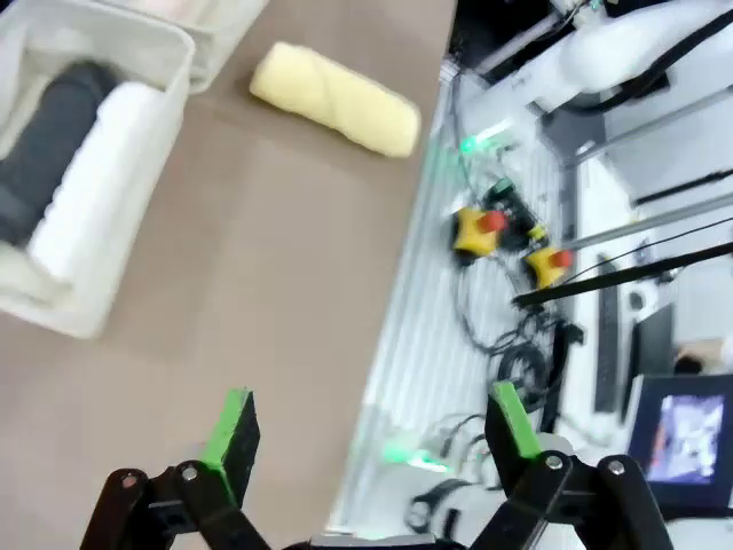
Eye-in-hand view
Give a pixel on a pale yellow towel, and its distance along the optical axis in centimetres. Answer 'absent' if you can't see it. (333,100), 46.7 cm
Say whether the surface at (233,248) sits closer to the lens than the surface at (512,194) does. yes
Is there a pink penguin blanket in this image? no
